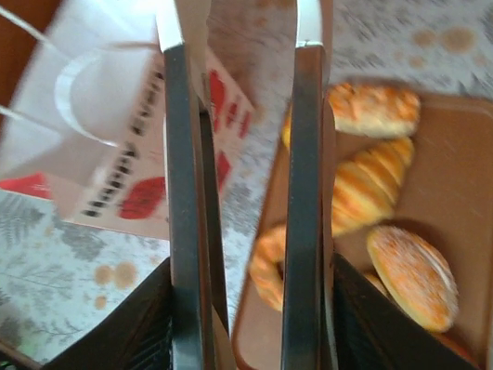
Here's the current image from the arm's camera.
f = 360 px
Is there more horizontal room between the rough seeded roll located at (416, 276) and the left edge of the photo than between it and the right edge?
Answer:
Yes
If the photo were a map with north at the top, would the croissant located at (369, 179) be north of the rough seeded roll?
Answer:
Yes
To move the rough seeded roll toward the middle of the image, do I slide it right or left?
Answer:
Left
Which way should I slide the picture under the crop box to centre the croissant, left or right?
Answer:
Left
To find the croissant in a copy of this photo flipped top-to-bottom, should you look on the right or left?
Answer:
Right
